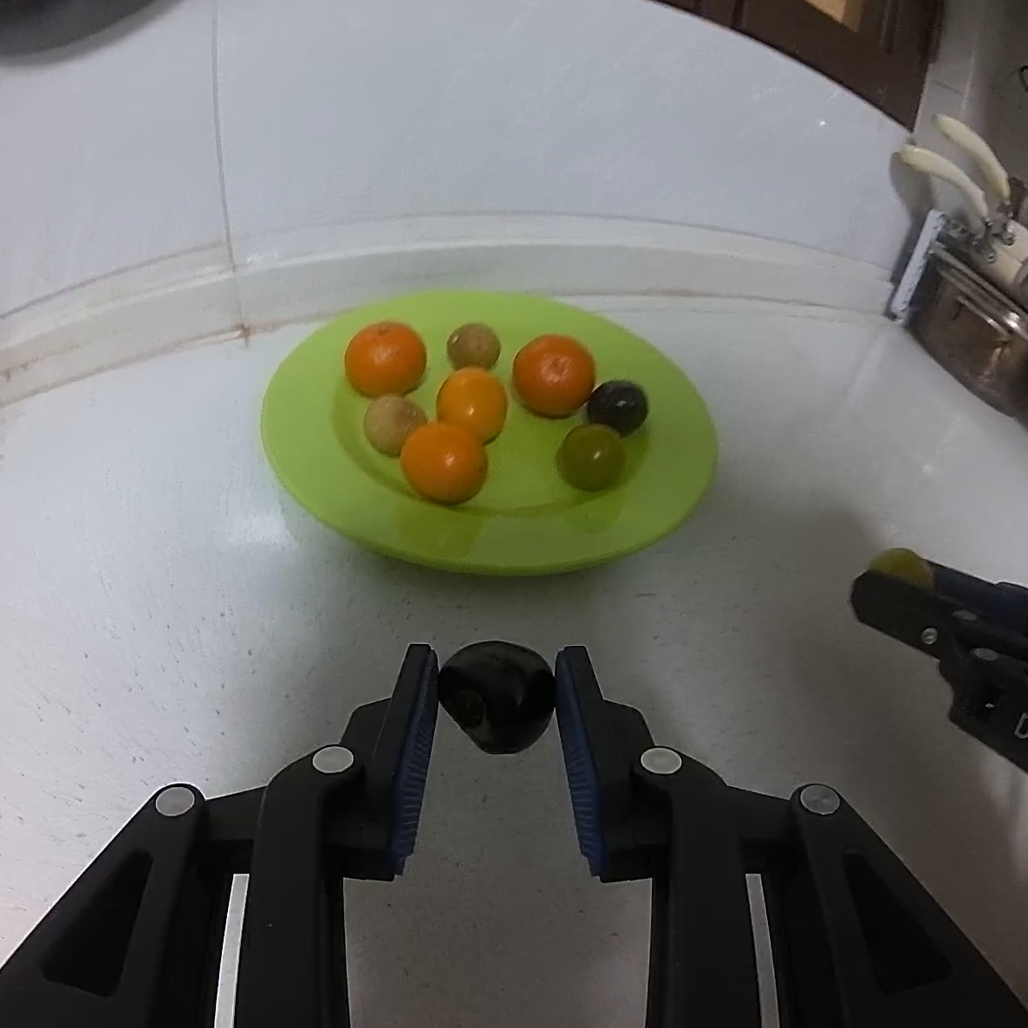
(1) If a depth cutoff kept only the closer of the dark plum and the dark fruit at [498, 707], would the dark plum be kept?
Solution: No.
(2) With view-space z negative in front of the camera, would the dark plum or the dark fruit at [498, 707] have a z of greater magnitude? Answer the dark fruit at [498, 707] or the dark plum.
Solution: The dark plum.
